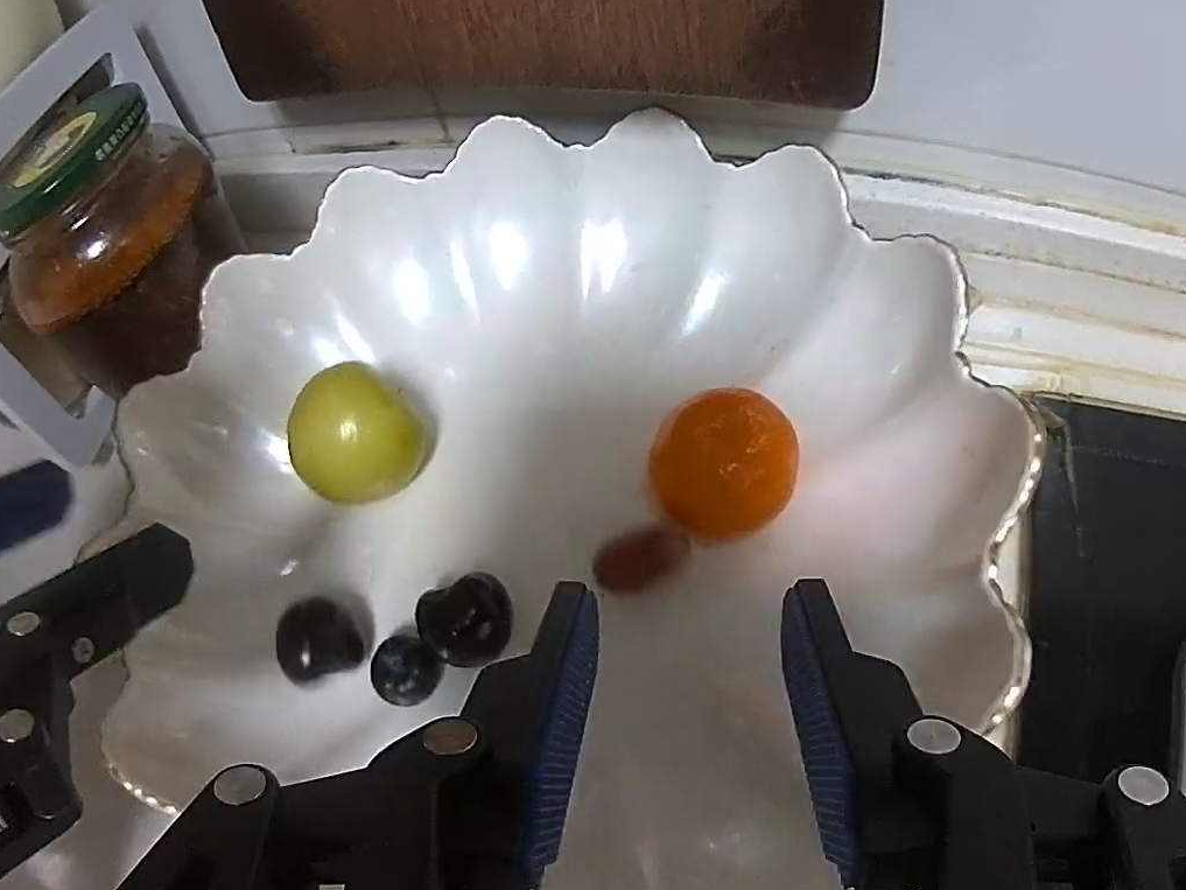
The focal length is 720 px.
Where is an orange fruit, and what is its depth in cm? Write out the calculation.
Location: (727, 454)
Endpoints: (724, 389), (724, 539)
Size in pixels = 539 - 389 = 150 px
Real size ≈ 4.3 cm
Depth = focal length · real size / size in pixels = 720 · 4.3 / 150 = 20.6 cm
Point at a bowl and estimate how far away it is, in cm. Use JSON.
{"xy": [546, 292], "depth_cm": 27.3}
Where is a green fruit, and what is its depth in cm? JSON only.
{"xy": [358, 439], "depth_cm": 20.8}
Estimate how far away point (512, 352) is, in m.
0.27
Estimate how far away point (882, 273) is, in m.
0.22
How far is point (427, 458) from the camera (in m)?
0.25
